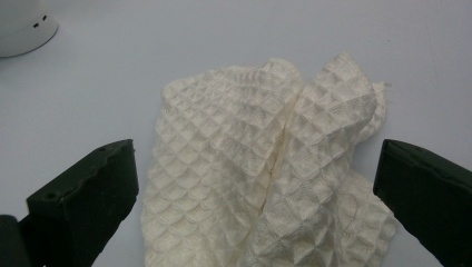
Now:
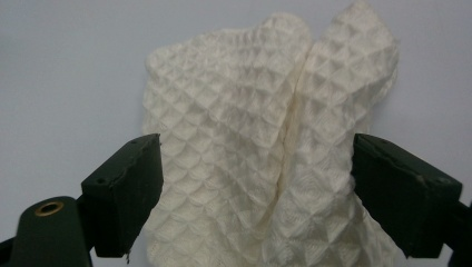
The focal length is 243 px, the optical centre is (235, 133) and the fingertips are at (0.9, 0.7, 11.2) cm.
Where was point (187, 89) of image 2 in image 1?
[193, 119]
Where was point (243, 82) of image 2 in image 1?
[240, 117]
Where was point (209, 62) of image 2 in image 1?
[215, 96]
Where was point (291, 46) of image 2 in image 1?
[282, 88]
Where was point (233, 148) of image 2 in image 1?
[227, 174]
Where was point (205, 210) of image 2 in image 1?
[198, 227]
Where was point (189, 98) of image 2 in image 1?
[194, 127]
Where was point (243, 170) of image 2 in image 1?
[233, 194]
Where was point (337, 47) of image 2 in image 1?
[323, 92]
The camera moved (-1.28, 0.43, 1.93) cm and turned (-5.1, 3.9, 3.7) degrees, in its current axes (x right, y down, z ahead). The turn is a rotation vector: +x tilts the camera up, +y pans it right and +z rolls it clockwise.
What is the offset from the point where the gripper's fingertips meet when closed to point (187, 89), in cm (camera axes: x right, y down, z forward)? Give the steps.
Match in image 1: (193, 119)
Lens distortion: small
Corrected for the turn = (193, 119) rotated by (5.1, -3.9, -3.7) degrees = (174, 100)
Parallax in x = 174 - 187 = -13 px
Pixels from centre = 174 - 235 = -61 px
Depth = (focal length · move right - pixels from centre · move ahead) / parallax = (243 · (-1.28) - (-61) · 1.93) / (-13) = (-311.04 - (-117.73)) / (-13) = -193.31 / (-13) = 14.9 cm
Right of the camera = (x - centre x) · depth / focal length = (187 - 235) · 14.9 / 243 = -2.9 cm
Down from the camera = (y - centre y) · depth / focal length = (89 - 133) · 14.9 / 243 = -2.7 cm
From the fingertips = (right, down, depth) - fingertips = (-2.9, -2.7, 14.9) - (0.9, 0.7, 11.2) = (-3.8, -3.4, 3.7) cm
Between the fingers? no
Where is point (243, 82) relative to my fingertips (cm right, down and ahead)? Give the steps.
Match in image 1: (240, 117)
Lens distortion: small
Corrected for the turn = (240, 117) rotated by (5.1, -3.9, -3.7) degrees = (222, 95)
Parallax in x = 222 - 243 = -21 px
Pixels from centre = 222 - 235 = -13 px
Depth = (focal length · move right - pixels from centre · move ahead) / parallax = (243 · (-1.28) - (-13) · 1.93) / (-21) = (-311.04 - (-25.09)) / (-21) = -285.95 / (-21) = 13.6 cm
Right of the camera = (x - centre x) · depth / focal length = (243 - 235) · 13.6 / 243 = 0.4 cm
Down from the camera = (y - centre y) · depth / focal length = (82 - 133) · 13.6 / 243 = -2.9 cm
From the fingertips = (right, down, depth) - fingertips = (0.4, -2.9, 13.6) - (0.9, 0.7, 11.2) = (-0.5, -3.6, 2.4) cm
Between the fingers? no
